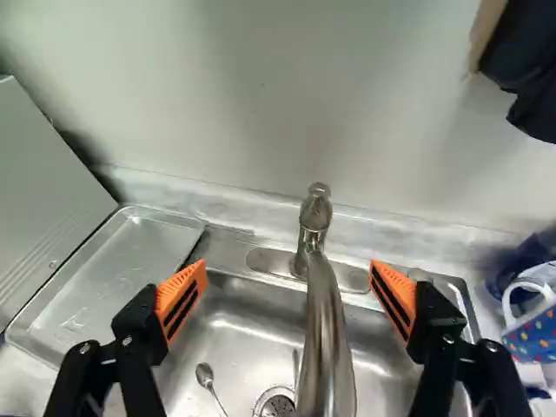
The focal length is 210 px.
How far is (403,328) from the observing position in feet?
0.421

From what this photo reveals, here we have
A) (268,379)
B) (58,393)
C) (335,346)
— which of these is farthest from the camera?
(268,379)

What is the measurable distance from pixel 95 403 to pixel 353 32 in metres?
0.358

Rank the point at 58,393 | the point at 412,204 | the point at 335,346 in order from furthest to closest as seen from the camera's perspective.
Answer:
1. the point at 412,204
2. the point at 335,346
3. the point at 58,393

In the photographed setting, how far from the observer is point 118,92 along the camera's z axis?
347 mm

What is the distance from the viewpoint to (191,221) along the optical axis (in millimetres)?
487

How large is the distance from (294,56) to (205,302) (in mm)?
523

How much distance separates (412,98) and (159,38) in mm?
341

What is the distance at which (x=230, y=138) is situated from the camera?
1.201 ft

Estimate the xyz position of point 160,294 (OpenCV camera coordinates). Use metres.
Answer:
(-0.079, 0.049, 0.130)

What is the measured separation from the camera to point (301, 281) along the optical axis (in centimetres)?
41.3

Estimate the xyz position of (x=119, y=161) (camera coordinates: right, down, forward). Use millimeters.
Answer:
(-390, -132, 483)

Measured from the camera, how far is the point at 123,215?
1.671 ft

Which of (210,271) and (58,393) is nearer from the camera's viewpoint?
(58,393)

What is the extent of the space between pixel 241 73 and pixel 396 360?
2.050 feet

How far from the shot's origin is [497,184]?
12.26 inches

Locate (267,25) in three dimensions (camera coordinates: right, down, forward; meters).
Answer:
(-0.022, -0.223, 0.238)

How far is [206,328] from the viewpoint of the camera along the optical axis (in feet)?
1.739

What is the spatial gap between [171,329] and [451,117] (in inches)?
14.66

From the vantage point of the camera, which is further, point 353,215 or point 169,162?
point 169,162

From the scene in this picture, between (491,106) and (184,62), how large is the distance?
0.403m

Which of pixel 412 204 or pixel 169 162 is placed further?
pixel 169 162

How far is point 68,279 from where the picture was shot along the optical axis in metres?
0.413
